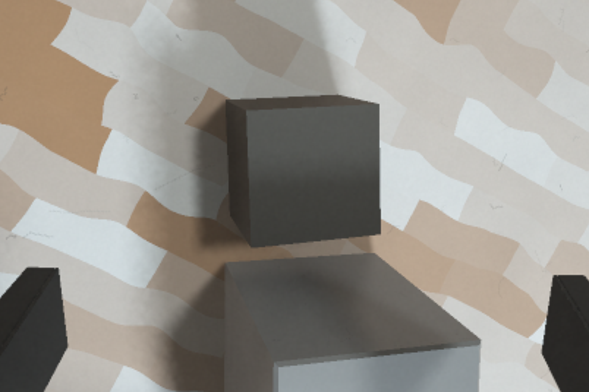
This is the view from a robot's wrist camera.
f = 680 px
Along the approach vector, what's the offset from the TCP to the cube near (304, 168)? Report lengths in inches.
2.3
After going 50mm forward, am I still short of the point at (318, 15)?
yes
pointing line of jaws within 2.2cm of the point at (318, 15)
no
